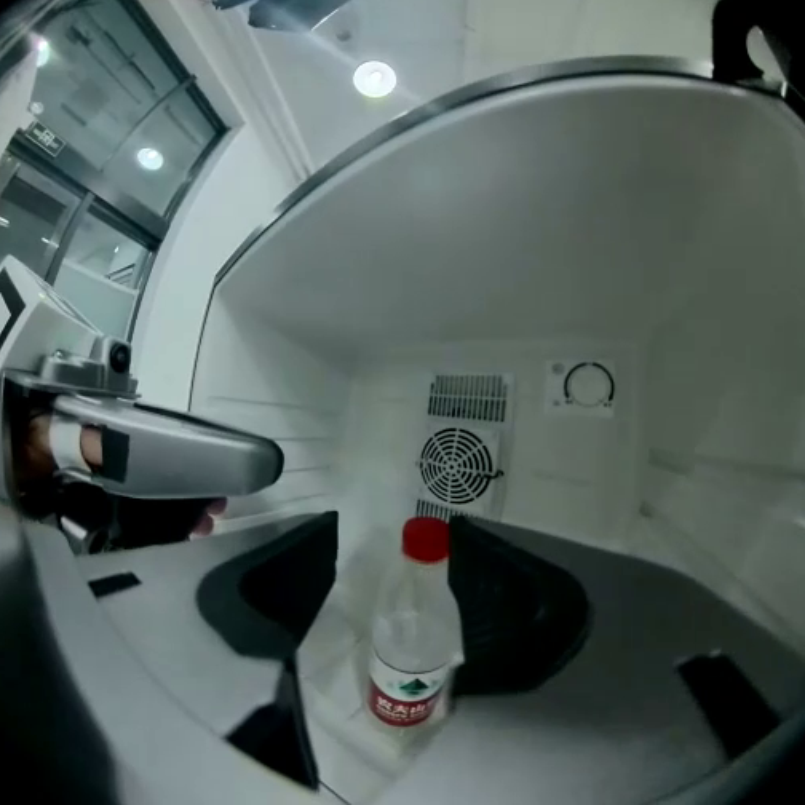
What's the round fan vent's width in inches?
3.2
